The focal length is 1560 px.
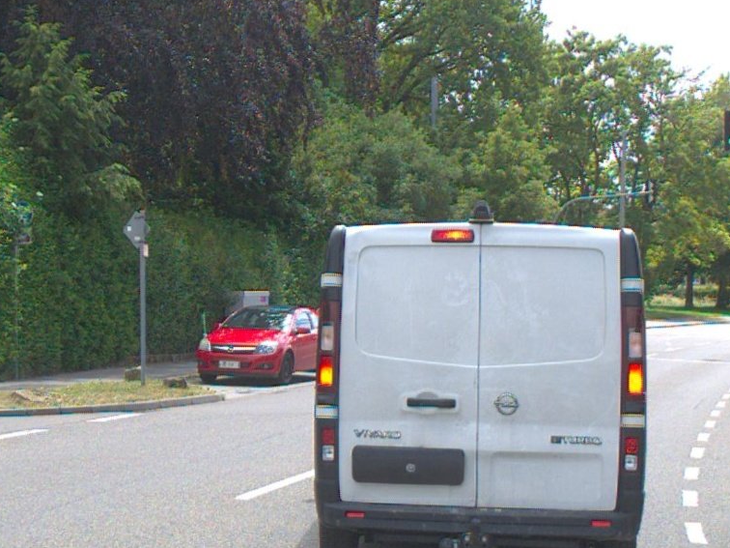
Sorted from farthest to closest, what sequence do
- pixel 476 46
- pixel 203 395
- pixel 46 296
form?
pixel 476 46 → pixel 46 296 → pixel 203 395

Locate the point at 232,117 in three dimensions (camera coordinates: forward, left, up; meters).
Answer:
(34.73, 2.97, 3.34)

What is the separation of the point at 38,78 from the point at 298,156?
1694 centimetres

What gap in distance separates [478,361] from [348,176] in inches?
1427

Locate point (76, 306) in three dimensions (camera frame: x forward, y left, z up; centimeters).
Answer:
(2952, 551, -59)

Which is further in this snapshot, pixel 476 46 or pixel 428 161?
pixel 476 46

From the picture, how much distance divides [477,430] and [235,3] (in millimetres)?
25205

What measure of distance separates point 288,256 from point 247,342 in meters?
12.1

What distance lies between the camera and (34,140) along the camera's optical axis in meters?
32.1

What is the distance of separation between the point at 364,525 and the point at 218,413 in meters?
13.3

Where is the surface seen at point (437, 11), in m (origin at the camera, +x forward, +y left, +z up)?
(58.88, -2.68, 9.35)

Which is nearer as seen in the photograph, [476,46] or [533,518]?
[533,518]

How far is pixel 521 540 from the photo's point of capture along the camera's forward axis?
27.3ft

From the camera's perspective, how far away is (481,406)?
331 inches

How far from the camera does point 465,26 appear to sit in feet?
196

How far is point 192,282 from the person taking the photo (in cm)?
3549

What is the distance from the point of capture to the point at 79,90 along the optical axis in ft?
97.2

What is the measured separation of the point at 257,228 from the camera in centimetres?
4222

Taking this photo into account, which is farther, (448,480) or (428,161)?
(428,161)

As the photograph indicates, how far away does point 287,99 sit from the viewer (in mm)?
40478

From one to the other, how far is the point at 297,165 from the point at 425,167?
6.76 m

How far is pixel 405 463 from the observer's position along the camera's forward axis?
8452mm

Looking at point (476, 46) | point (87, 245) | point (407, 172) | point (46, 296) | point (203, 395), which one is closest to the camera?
point (203, 395)
